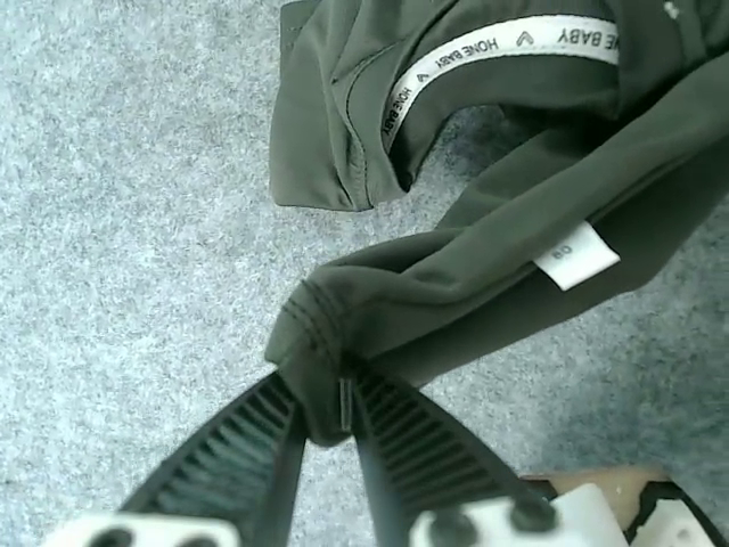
What's the depth of the spot at pixel (464, 165) in this frame, in centimetres?
Answer: Approximately 22.0 centimetres
closest to cam between the spot at pixel (395, 76) and the spot at pixel (292, 140)?
Answer: The spot at pixel (395, 76)
Compute the depth difference, the spot at pixel (79, 447) minus the spot at pixel (570, 335). [centimetres]
Answer: Approximately 5.6 centimetres
What is the depth value of the spot at pixel (595, 356), in centimetres?
Answer: Approximately 22.1 centimetres
distance the spot at pixel (292, 140) and the spot at pixel (570, 335)
[centimetres]
Answer: Approximately 14.5 centimetres
Tell me how far into the scene the spot at pixel (265, 204) sits, measured from the camera. [centimetres]
Answer: Approximately 23.9 centimetres
